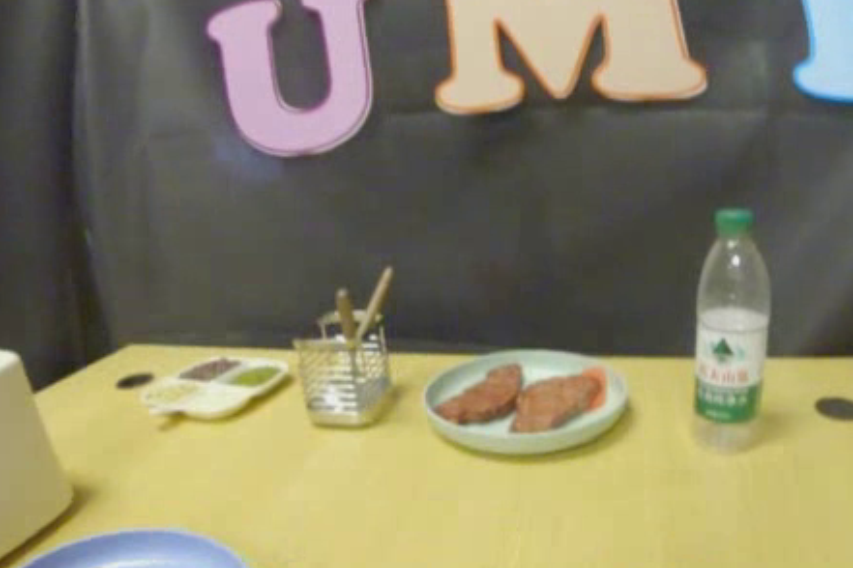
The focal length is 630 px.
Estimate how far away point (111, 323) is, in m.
1.07
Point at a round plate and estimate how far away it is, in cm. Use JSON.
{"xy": [488, 439], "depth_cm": 56.6}
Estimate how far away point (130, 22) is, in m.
0.87
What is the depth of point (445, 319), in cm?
97.9
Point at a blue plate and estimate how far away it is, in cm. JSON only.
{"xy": [171, 565], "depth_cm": 38.8}
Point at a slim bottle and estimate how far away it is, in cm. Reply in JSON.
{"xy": [730, 366], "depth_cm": 52.8}
